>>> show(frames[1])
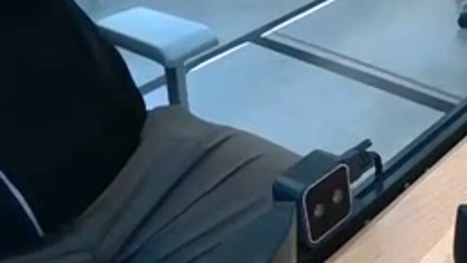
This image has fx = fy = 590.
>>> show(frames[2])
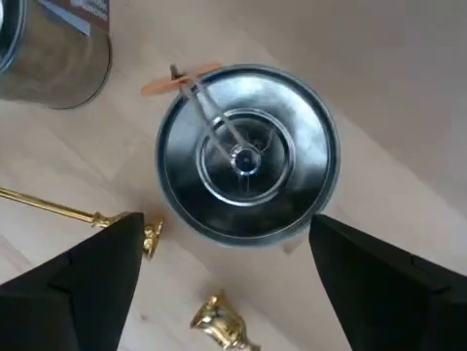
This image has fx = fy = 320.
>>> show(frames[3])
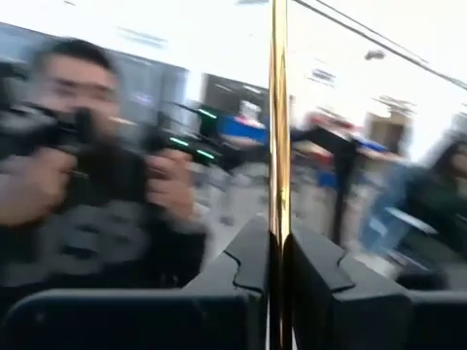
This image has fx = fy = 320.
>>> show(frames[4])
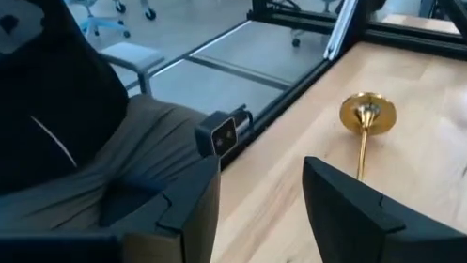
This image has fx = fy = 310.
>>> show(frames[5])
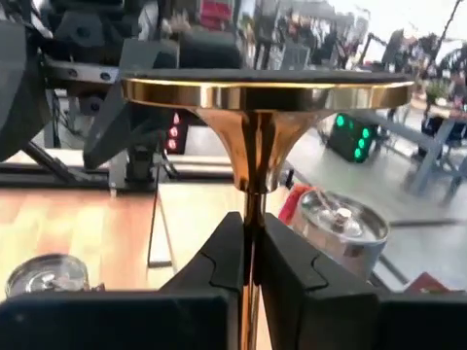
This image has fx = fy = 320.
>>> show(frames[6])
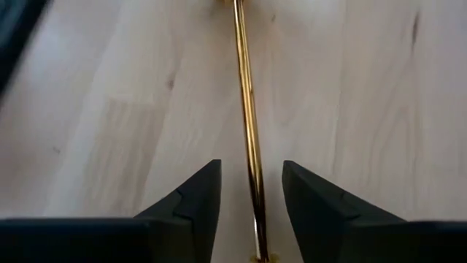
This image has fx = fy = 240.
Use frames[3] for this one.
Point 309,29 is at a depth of 10 ft.
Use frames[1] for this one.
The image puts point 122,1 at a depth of 10 ft.
